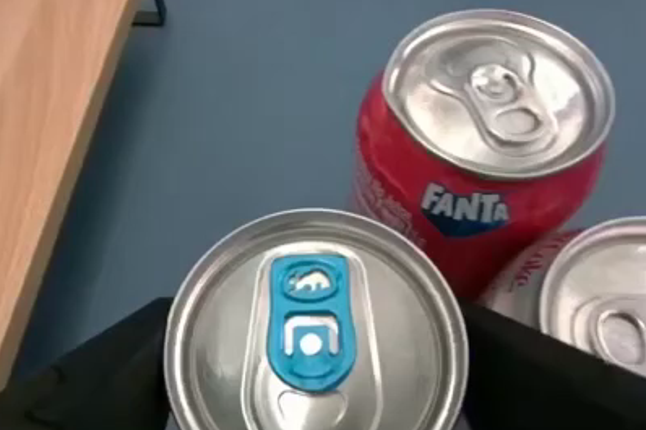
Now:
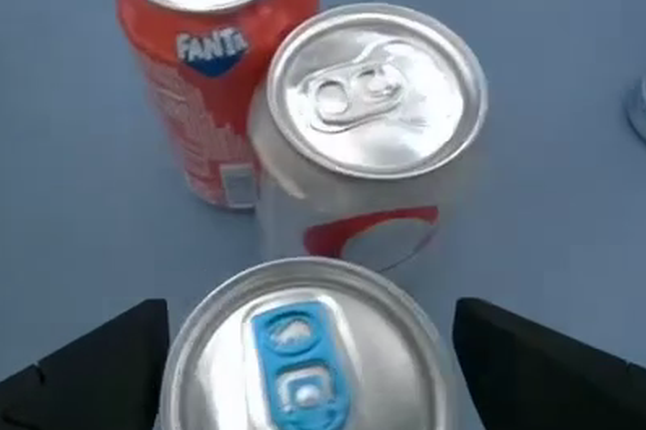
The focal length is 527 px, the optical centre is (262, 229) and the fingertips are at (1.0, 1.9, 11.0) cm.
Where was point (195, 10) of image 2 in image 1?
[460, 164]
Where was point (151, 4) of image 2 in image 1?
[410, 137]
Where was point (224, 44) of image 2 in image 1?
[482, 210]
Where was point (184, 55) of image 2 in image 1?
[428, 206]
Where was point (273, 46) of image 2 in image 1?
[538, 226]
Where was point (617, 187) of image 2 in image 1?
out of view
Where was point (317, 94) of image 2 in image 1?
[602, 324]
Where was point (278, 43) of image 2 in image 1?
[547, 226]
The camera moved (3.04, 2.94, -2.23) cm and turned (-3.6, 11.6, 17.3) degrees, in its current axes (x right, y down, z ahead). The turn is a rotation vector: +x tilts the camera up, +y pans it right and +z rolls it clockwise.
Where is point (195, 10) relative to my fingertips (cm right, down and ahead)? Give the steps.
Same point in image 1: (460, 164)
Lens distortion: small
Corrected for the turn = (460, 164) rotated by (3.6, -11.6, -17.3) degrees = (317, 96)
Parallax in x = 317 - 195 = 122 px
Pixels from centre = 317 - 262 = 55 px
Depth = (focal length · move right - pixels from centre · move ahead) / parallax = (527 · 3.04 - 55 · (-2.23)) / 122 = (1602.08 - (-122.65)) / 122 = 1724.73 / 122 = 14.1 cm
Right of the camera = (x - centre x) · depth / focal length = (195 - 262) · 14.1 / 527 = -1.8 cm
Down from the camera = (y - centre y) · depth / focal length = (10 - 229) · 14.1 / 527 = -5.9 cm
Offset = (right, down, depth) - fingertips = (-1.8, -5.9, 14.1) - (1.0, 1.9, 11.0) = (-2.8, -7.8, 3.1) cm
Would the fingertips close on that exact spot? no
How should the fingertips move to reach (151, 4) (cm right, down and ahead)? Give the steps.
Same point in image 1: (410, 137)
Lens distortion: small
Corrected for the turn = (410, 137) rotated by (3.6, -11.6, -17.3) degrees = (264, 82)
Parallax in x = 264 - 151 = 113 px
Pixels from centre = 264 - 262 = 2 px
Depth = (focal length · move right - pixels from centre · move ahead) / parallax = (527 · 3.04 - 2 · (-2.23)) / 113 = (1602.08 - (-4.46)) / 113 = 1606.54 / 113 = 14.2 cm
Right of the camera = (x - centre x) · depth / focal length = (151 - 262) · 14.2 / 527 = -3.0 cm
Down from the camera = (y - centre y) · depth / focal length = (4 - 229) · 14.2 / 527 = -6.1 cm
Offset = (right, down, depth) - fingertips = (-3.0, -6.1, 14.2) - (1.0, 1.9, 11.0) = (-4.0, -8.0, 3.2) cm
Would the fingertips close on that exact spot? no
